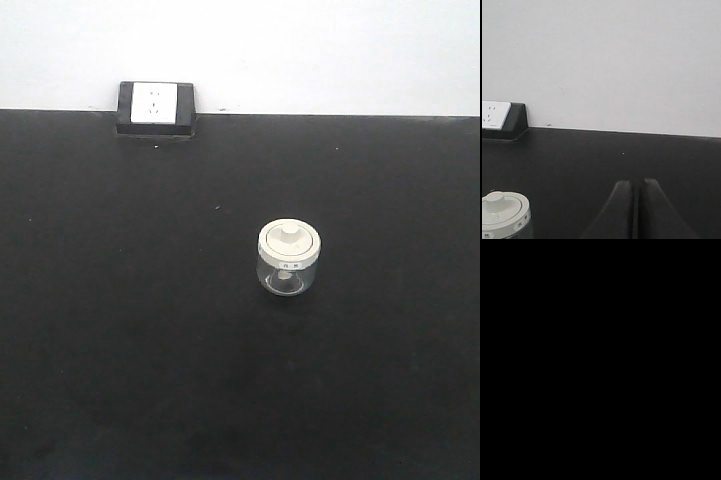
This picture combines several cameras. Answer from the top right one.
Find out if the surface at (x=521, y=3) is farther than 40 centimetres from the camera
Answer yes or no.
yes
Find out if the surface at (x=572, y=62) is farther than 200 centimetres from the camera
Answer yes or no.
no
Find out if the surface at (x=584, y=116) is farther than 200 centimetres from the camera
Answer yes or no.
no
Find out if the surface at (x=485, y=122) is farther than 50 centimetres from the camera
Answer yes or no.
yes
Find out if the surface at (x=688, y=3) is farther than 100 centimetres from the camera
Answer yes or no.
no
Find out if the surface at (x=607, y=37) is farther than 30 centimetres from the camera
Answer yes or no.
yes
